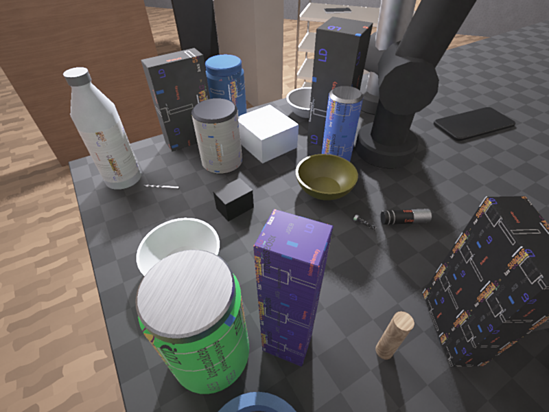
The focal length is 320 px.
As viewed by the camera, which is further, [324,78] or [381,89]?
[324,78]

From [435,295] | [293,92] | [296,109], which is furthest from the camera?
[293,92]

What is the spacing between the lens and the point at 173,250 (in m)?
0.451

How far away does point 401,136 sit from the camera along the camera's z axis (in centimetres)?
55.7

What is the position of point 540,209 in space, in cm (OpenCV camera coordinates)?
(42.2, 0.6, 50.9)

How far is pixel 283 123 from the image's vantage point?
592 millimetres

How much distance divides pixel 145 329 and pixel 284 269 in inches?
4.83

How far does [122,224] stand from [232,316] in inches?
12.26

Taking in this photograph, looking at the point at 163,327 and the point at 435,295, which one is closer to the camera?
the point at 163,327

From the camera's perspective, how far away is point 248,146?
611mm

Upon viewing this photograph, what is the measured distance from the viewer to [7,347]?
1.058 m

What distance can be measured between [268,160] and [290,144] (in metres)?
0.053

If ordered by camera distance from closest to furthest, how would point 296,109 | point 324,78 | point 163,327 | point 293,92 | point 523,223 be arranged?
point 163,327, point 523,223, point 324,78, point 296,109, point 293,92

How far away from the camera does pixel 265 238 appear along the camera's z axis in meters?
0.224

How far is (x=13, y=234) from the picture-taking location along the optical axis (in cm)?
139.0

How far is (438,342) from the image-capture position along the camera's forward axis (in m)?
0.365

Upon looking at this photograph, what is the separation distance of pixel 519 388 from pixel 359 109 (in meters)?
0.399

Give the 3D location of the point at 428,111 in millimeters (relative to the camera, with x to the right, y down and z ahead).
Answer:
(346, -212, 719)

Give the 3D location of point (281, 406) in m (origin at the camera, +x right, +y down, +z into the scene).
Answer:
(0.007, 0.189, 0.301)

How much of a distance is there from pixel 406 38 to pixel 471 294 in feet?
1.190

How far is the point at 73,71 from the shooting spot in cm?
43.3

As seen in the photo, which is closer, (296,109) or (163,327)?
(163,327)

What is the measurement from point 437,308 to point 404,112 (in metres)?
0.299
